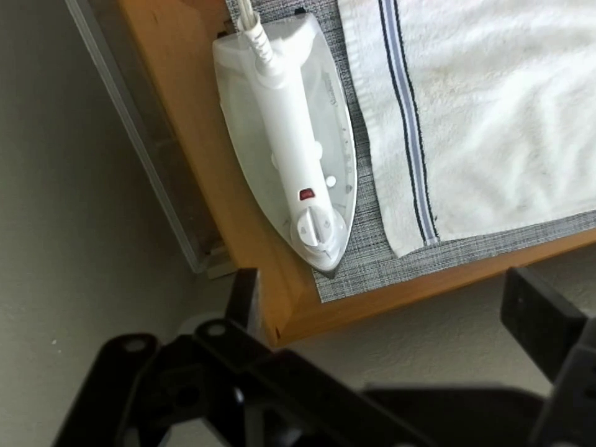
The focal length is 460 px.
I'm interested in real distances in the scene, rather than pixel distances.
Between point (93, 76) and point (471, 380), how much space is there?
0.85 metres

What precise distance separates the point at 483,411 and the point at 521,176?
0.43m

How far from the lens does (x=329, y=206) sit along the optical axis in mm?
354

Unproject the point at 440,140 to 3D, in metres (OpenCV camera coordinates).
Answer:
(0.140, -0.082, 0.449)

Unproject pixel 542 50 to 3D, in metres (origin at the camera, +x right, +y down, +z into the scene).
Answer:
(0.227, -0.161, 0.425)

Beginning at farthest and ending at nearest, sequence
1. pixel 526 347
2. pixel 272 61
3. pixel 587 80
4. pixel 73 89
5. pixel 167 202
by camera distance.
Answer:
pixel 167 202, pixel 73 89, pixel 587 80, pixel 272 61, pixel 526 347

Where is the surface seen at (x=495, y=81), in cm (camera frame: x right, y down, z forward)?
(18.7, -13.5, 43.2)

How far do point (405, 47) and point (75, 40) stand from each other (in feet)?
2.35

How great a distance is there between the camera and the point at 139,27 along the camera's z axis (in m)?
0.42

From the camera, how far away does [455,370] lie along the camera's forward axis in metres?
0.52

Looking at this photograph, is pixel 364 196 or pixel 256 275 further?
pixel 364 196

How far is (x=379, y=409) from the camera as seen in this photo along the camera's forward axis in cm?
7.8

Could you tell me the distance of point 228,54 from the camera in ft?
1.12

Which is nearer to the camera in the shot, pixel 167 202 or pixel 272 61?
pixel 272 61

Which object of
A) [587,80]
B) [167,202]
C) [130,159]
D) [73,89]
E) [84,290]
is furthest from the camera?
[167,202]

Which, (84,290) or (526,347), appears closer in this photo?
(526,347)

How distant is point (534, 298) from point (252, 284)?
0.09 meters

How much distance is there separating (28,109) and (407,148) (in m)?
0.54

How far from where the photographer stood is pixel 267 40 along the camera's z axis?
288 mm

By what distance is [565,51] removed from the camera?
425mm

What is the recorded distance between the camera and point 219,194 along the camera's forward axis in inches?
18.44

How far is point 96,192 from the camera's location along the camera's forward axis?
2.486 feet

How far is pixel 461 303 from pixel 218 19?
0.44 meters
